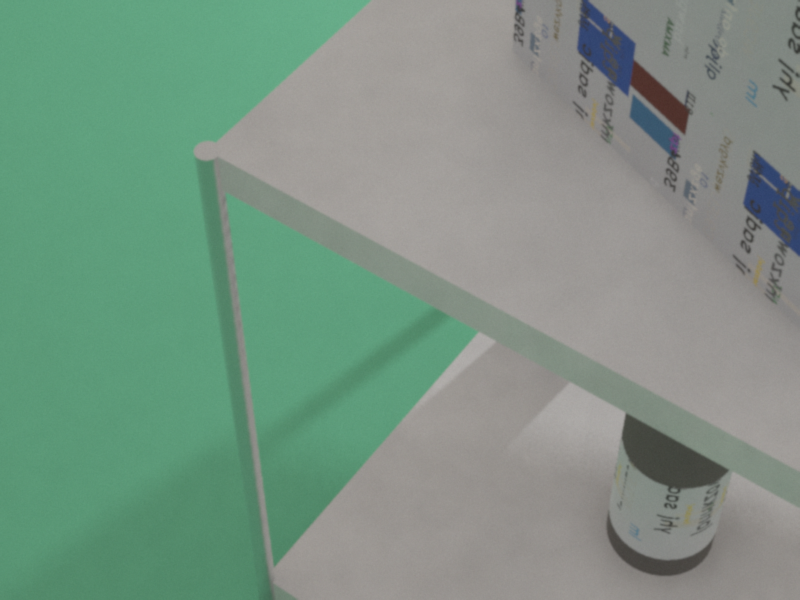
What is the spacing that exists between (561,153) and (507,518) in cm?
28.4

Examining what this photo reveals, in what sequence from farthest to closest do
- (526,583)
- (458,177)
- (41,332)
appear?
(41,332) → (526,583) → (458,177)

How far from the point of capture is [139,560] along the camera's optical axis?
2.591 ft

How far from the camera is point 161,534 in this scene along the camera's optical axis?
799 millimetres

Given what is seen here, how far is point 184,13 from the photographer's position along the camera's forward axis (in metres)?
1.036

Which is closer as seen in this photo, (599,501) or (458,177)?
(458,177)

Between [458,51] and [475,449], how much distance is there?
0.931ft

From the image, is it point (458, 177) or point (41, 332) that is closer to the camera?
point (458, 177)

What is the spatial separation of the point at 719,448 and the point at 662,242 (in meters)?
0.073

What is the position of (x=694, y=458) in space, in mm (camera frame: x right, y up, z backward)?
(124, -67, -694)

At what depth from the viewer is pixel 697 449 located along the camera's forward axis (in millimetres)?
488

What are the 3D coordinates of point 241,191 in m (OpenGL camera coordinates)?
(-0.053, 0.036, -0.549)

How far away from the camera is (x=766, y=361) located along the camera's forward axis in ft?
1.607

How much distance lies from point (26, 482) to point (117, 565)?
0.069 metres

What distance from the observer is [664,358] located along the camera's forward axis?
1.610ft

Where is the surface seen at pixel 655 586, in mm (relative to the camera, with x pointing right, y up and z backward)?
(118, -132, -761)

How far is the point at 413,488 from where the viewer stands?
795 millimetres

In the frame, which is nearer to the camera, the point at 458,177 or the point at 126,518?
the point at 458,177

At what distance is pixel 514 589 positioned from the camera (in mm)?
760

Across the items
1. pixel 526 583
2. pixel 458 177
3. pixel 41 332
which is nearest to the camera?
pixel 458 177

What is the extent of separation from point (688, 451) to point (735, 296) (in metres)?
0.199

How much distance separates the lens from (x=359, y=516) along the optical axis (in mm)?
785

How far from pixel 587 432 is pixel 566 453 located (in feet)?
0.055
